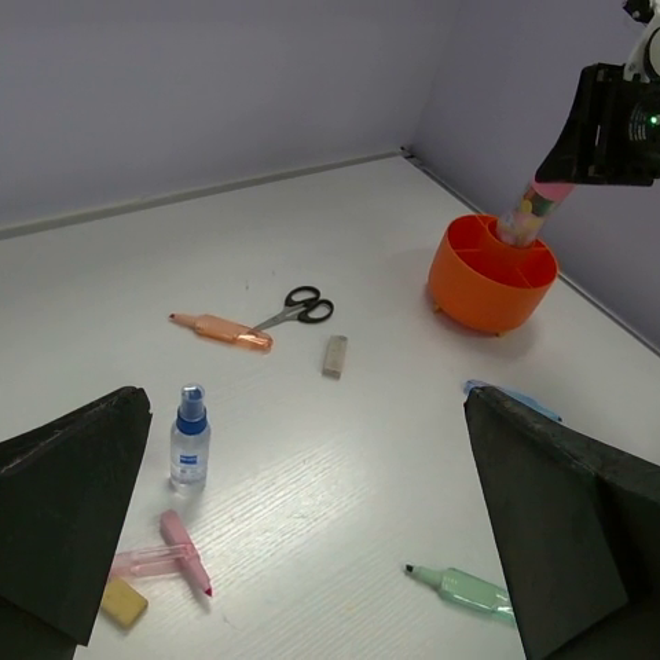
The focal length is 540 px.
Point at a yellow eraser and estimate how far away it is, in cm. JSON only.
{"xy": [123, 604], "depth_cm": 38.8}
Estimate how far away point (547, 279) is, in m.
0.655
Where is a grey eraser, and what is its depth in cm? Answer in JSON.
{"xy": [337, 349], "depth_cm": 61.0}
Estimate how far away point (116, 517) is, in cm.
12.8
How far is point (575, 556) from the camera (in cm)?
8.7
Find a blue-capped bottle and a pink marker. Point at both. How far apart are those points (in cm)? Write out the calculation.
Blue-capped bottle: pixel (190, 433), depth ≈ 40.5 cm
Pink marker: pixel (175, 535), depth ≈ 42.6 cm
Gap across the image ≈ 8.7 cm
Depth gap = 42.6 - 40.5 = 2.1 cm
Straight-line distance = sqrt(gap across the image^2 + depth gap^2) = sqrt(8.7^2 + 2.1^2) = 8.9 cm
